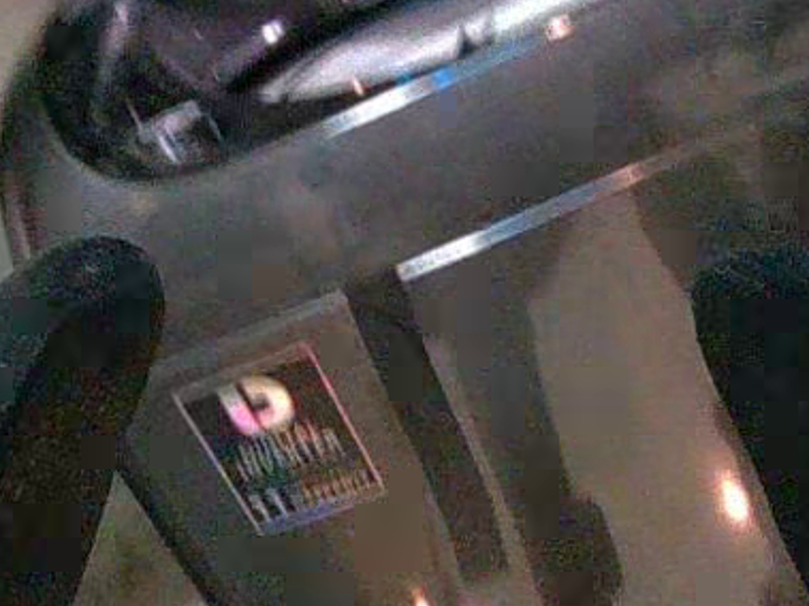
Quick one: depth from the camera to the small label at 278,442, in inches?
11.1 inches
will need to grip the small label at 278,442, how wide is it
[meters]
0.048 meters
